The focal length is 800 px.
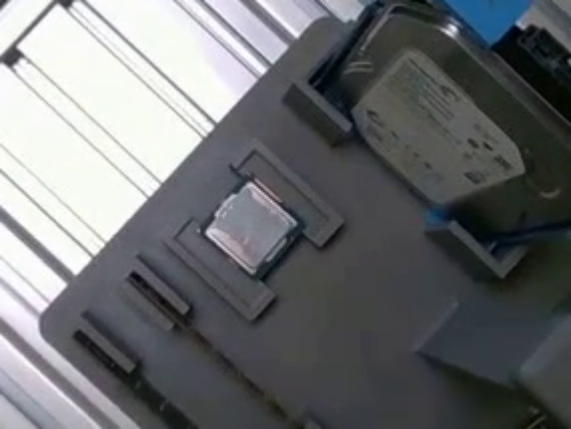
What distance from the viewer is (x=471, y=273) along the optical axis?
0.38 meters

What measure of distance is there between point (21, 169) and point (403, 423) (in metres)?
0.22

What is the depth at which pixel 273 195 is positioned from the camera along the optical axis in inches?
14.58

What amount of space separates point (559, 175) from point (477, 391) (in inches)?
5.96

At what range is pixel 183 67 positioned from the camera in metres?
0.39

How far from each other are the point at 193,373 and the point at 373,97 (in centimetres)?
15.0

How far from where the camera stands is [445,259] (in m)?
0.39

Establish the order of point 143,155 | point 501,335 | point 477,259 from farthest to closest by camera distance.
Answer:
point 143,155 → point 477,259 → point 501,335

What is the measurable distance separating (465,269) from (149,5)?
0.20m

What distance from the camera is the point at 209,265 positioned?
0.37m

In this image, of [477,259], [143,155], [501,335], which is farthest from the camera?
[143,155]

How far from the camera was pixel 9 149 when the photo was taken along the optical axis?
0.37m

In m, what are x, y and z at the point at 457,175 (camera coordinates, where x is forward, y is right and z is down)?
(0.327, 0.068, -0.015)

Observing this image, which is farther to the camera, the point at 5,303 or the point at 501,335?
the point at 5,303

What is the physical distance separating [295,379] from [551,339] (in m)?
0.15

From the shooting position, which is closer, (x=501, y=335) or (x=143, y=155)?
(x=501, y=335)

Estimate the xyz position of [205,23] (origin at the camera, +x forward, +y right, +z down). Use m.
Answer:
(0.388, -0.039, -0.092)

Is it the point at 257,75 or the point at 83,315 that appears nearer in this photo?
the point at 83,315

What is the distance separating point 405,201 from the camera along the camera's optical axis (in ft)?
1.26

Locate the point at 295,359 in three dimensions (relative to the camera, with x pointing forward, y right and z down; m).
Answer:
(0.374, 0.004, 0.069)

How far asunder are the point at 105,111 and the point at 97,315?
0.322 ft

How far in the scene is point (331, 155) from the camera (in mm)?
382

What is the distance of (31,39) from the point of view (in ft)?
1.24
